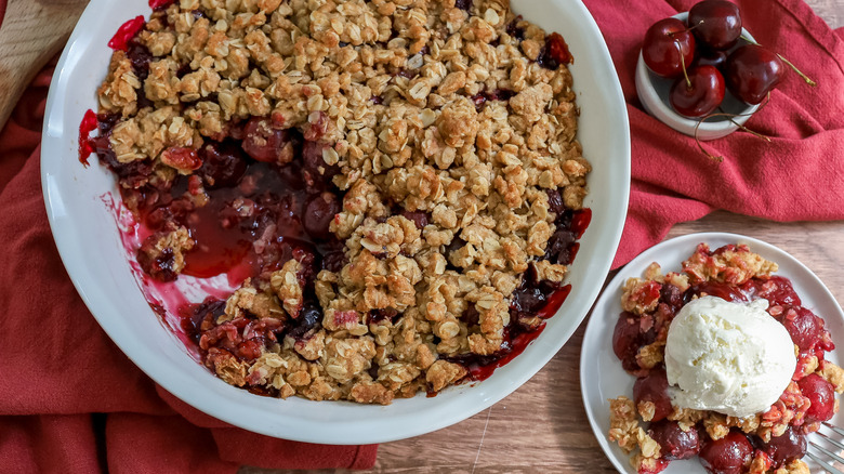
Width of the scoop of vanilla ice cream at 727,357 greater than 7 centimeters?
Nope.
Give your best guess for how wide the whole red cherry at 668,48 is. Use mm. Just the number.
25
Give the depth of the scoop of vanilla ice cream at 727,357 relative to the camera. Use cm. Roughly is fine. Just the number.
40
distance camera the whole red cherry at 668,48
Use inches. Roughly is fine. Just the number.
16
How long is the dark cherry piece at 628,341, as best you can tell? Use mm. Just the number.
26
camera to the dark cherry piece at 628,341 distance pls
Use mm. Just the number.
421
